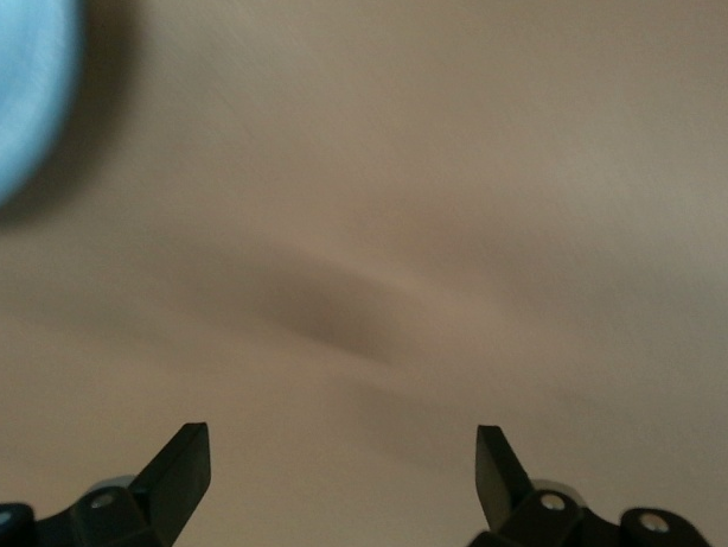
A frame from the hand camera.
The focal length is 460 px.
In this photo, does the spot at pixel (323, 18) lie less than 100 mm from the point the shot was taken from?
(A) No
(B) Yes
(A) No
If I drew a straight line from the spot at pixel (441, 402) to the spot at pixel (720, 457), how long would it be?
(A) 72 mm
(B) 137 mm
(B) 137 mm
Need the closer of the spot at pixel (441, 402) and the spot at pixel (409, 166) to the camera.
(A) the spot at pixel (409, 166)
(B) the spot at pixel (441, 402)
(A) the spot at pixel (409, 166)
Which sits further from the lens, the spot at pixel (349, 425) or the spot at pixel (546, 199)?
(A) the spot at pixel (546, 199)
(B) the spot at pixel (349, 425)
(B) the spot at pixel (349, 425)
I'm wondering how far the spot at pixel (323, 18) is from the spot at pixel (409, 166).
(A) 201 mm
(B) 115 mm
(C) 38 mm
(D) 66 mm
(D) 66 mm
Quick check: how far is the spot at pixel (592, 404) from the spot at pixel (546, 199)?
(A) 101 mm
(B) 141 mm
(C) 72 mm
(A) 101 mm
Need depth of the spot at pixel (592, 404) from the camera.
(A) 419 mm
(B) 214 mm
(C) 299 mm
(B) 214 mm
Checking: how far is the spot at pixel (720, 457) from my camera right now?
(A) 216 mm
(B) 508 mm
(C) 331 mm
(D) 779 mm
(A) 216 mm
